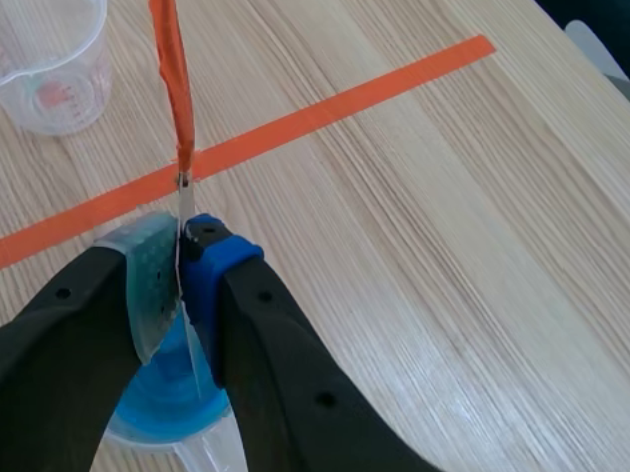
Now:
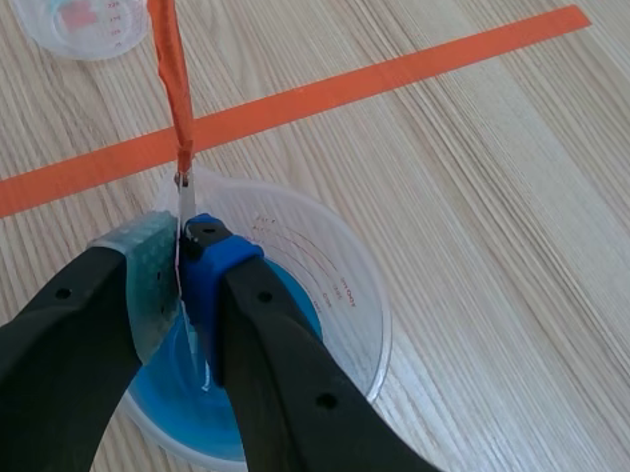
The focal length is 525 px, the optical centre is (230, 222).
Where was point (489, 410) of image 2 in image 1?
[392, 395]
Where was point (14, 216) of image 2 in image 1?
[9, 267]
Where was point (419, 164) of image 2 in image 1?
[337, 195]
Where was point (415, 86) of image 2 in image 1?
[335, 125]
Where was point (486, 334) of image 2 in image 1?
[391, 334]
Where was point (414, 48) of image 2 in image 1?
[334, 91]
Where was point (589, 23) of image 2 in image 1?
[494, 50]
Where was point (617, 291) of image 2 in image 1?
[508, 289]
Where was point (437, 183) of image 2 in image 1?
[352, 209]
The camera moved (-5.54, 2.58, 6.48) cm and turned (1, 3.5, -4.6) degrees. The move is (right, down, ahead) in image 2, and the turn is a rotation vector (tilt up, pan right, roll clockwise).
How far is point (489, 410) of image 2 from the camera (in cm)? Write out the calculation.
Same point in image 1: (392, 395)
Lens distortion: small
Corrected for the turn = (392, 395) rotated by (-1, -3.5, 4.6) degrees = (344, 413)
Disparity in x = 344 − 489 = -145 px
Pixels from centre = 344 − 230 = 114 px
Depth = (focal length × move right − pixels from centre × move ahead) / disparity = (525 × (-5.54) − 114 × 6.48) / (-145) = (-2908.5 − 738.72) / (-145) = -3647.22 / (-145) = 25.2 cm
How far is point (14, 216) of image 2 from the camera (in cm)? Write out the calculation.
Same point in image 1: (9, 267)
Lens distortion: small
Corrected for the turn = (9, 267) rotated by (-1, -3.5, 4.6) degrees = (-34, 258)
Disparity in x = -34 − 14 = -48 px
Pixels from centre = -34 − 230 = -264 px
Depth = (focal length × move right − pixels from centre × move ahead) / disparity = (525 × (-5.54) − (-264) × 6.48) / (-48) = (-2908.5 − (-1710.72)) / (-48) = -1197.78 / (-48) = 25.0 cm
